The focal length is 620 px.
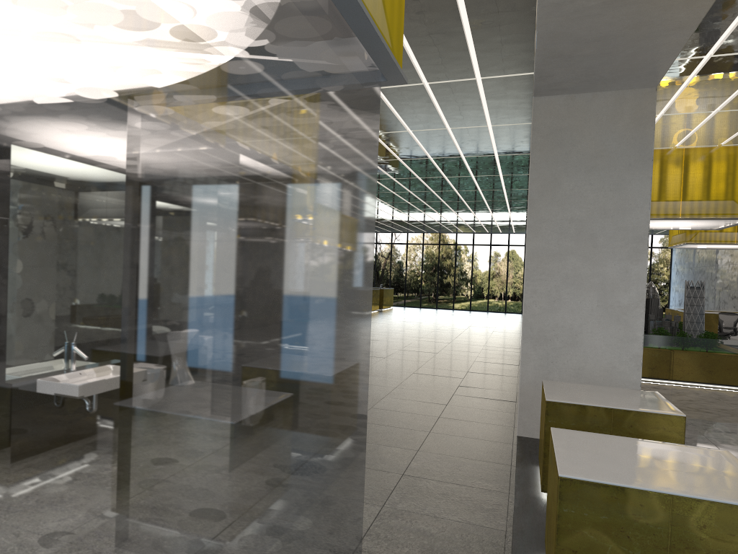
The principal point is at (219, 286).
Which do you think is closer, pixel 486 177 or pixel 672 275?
pixel 486 177

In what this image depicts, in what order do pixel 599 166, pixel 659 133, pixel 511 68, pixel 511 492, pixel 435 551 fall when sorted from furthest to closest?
pixel 659 133 → pixel 511 68 → pixel 599 166 → pixel 511 492 → pixel 435 551

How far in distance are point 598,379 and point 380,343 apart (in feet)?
42.4

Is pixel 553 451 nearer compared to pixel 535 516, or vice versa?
pixel 553 451

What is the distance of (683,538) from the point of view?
12.9 feet

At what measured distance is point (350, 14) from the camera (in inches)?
129

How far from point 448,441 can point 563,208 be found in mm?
4014

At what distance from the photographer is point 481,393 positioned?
13.3 meters

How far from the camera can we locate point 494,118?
13110mm

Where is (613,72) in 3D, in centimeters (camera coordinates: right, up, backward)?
(540, 292, -840)

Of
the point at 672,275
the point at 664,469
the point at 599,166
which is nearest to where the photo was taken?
the point at 664,469

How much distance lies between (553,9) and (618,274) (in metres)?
4.52

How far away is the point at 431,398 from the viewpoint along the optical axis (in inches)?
494

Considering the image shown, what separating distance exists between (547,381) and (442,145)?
367 inches

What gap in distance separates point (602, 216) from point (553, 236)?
2.32 ft

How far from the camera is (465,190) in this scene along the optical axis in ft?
79.1

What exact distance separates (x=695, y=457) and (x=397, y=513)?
2684 mm

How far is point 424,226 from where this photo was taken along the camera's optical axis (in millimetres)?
41701

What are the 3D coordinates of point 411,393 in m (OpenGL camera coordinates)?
(4.04, -2.26, -13.01)

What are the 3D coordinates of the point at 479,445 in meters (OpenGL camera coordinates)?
(3.87, -2.37, -9.17)

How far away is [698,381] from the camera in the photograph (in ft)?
50.5

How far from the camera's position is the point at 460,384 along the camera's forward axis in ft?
46.8

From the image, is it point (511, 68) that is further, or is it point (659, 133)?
point (659, 133)
